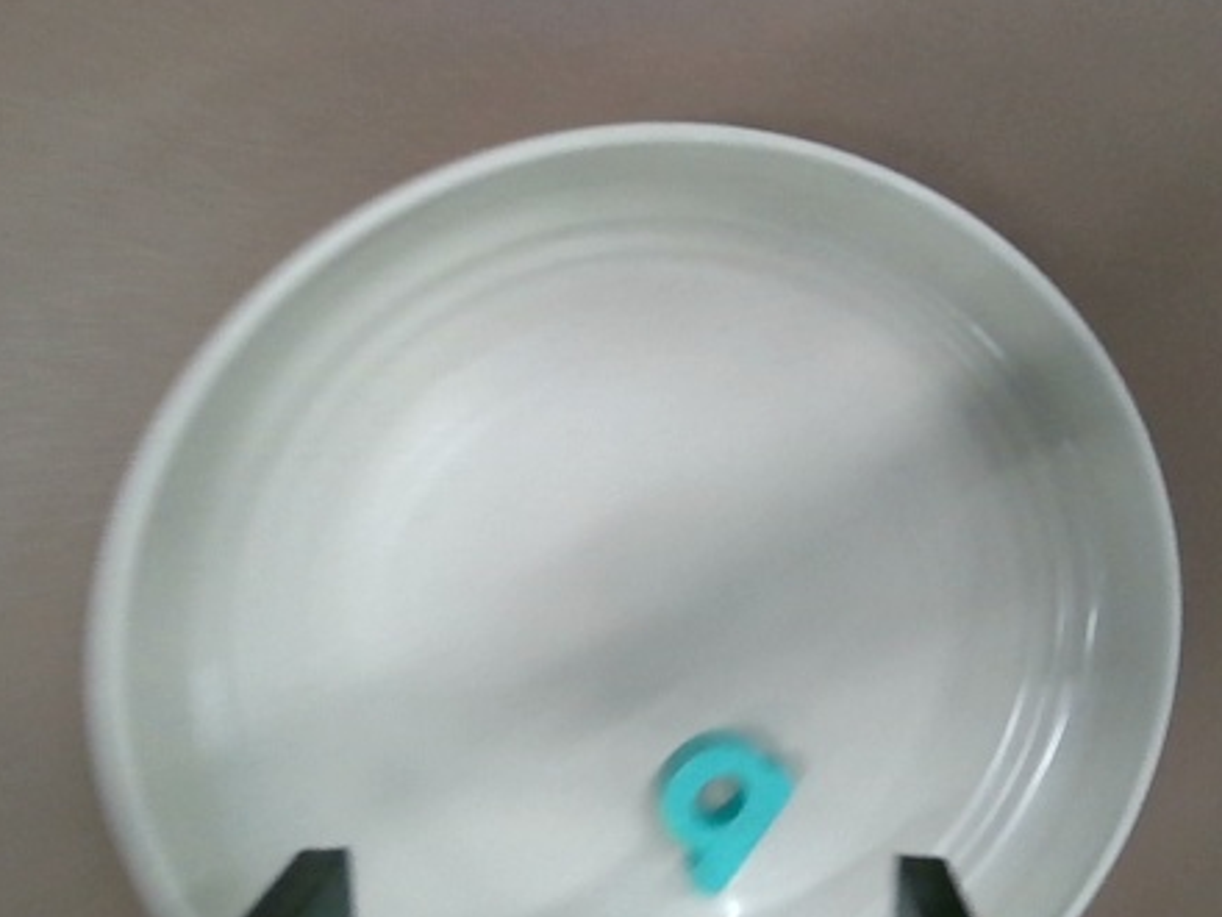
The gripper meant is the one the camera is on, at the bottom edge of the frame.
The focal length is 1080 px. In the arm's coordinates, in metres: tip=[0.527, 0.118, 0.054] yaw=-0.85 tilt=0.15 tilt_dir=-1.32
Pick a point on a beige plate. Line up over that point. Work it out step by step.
Beige plate: pixel (584, 471)
Where the gripper would land: (607, 746)
Offset right in the picture ≈ -0.003 m
Offset up in the picture ≈ 0.057 m
Picture right, in the arm's axes = (cos(yaw), sin(yaw)) = (cos(-0.85), sin(-0.85)) = (0.660, -0.751)
Picture up, in the arm's axes = (-sin(yaw), cos(yaw)) = (0.751, 0.660)
Move = offset right × picture right + offset up × picture up = -0.003 × (0.660, -0.751) + 0.057 × (0.751, 0.660) = (0.041, 0.040) m
Target = tip + move = (0.527, 0.118) + (0.041, 0.040) = (0.568, 0.158) m
Length of the move = √(0.041² + 0.040²) = 0.057 m
Lined up before the move (within 0.02 m)? 0.057 ≥ 0.02, so no
